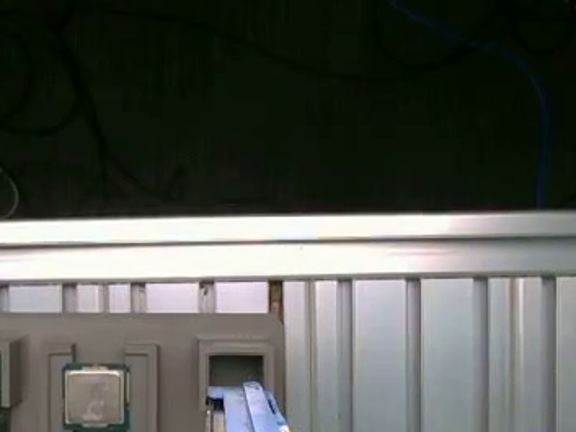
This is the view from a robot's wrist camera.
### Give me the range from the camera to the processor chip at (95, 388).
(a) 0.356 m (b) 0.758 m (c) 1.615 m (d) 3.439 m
a

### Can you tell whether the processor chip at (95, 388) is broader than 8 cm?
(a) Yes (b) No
b

